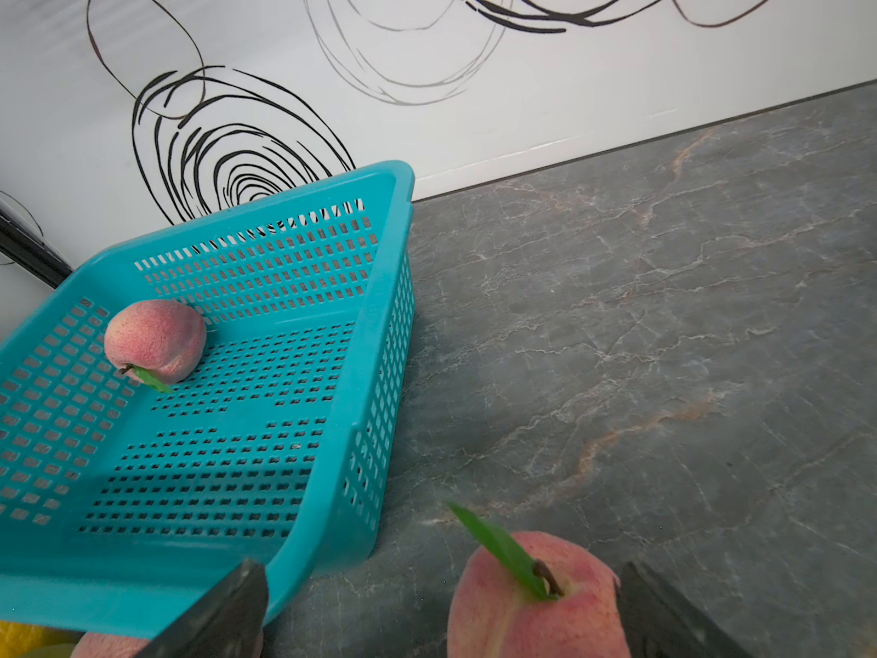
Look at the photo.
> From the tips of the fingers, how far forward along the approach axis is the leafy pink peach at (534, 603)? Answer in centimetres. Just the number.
0.9
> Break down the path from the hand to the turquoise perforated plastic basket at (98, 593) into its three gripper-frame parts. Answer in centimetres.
left 12.2, down 4.8, forward 1.3
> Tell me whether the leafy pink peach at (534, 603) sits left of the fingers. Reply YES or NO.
NO.
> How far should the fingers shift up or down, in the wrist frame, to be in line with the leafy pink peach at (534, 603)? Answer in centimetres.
down 4.4
